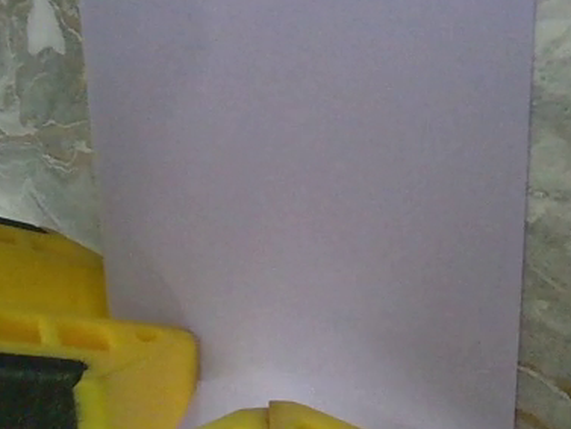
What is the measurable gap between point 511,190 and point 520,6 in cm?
2.5

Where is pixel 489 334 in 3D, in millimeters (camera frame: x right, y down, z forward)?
(32, 19, 93)

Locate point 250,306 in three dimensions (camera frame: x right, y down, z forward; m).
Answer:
(-0.008, 0.020, 0.129)

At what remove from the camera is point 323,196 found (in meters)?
0.11

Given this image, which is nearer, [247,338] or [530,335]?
[530,335]

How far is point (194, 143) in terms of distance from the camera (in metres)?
0.13

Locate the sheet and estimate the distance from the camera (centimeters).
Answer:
(321, 120), 10.7 centimeters

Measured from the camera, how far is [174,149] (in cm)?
13.6

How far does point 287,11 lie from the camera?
10.8 cm

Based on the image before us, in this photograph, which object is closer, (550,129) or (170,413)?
(550,129)

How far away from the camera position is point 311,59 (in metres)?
0.11

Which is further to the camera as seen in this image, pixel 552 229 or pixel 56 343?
pixel 56 343

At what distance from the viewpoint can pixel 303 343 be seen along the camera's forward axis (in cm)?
12.0

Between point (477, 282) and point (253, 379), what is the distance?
0.06 meters

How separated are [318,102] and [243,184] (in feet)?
0.09

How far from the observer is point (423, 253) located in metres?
0.10

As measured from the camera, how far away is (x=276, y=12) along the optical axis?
10.9 cm

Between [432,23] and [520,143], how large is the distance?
22 mm
